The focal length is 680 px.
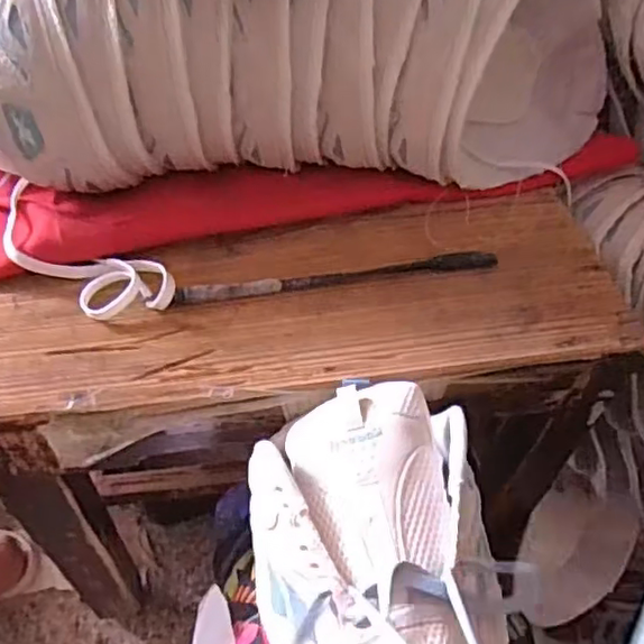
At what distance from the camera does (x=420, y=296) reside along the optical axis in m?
0.446

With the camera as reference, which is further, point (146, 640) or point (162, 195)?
point (146, 640)

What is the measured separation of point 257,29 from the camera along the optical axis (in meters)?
0.414

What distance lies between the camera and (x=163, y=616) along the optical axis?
2.441 feet

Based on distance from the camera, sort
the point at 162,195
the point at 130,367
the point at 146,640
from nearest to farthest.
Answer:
1. the point at 130,367
2. the point at 162,195
3. the point at 146,640

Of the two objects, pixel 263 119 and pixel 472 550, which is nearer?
pixel 472 550

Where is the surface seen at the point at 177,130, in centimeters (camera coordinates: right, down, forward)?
(-9.3, -12.4, 43.9)

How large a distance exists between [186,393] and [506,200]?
27.7 cm

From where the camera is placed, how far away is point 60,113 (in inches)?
16.19

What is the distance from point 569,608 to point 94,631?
503 mm

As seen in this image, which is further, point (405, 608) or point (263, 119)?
point (263, 119)

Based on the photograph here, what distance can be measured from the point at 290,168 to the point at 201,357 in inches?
6.16

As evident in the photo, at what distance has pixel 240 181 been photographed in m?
0.501

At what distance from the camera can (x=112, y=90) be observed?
1.352 feet

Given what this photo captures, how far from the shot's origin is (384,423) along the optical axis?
368 mm

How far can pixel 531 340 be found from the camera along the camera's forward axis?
1.416 feet

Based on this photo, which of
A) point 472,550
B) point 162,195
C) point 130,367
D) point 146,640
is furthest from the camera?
point 146,640

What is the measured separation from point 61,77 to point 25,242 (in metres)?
0.104

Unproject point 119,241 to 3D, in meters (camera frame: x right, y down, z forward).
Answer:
(-0.132, -0.052, 0.443)

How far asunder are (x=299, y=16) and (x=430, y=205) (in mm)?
154

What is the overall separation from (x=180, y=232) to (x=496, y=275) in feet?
0.716

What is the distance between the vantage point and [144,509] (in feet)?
2.624

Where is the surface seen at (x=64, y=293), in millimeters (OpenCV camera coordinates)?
(-165, -18, 435)
